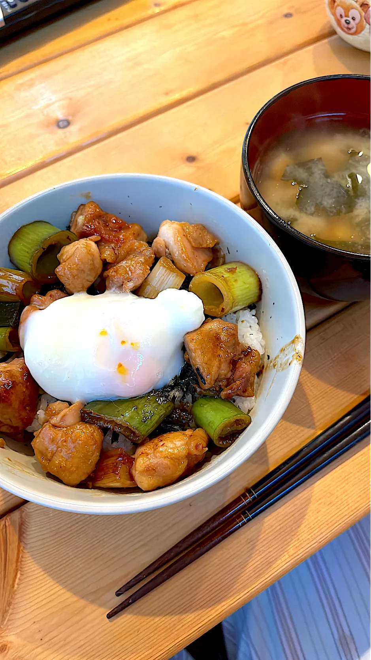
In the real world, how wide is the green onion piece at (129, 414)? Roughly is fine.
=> 20mm
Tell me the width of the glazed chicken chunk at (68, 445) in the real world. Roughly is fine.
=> 35mm
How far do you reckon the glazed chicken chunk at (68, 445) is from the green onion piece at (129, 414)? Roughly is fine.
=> 32mm
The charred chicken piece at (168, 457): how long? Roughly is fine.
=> 37mm
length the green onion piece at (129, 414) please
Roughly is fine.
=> 42mm
